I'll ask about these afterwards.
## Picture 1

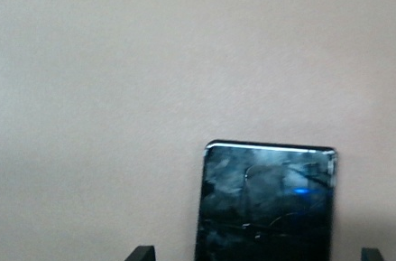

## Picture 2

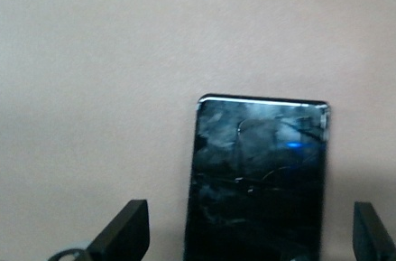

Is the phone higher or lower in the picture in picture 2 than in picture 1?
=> Higher.
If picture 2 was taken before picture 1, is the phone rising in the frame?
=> No.
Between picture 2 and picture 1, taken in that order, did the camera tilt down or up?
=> Up.
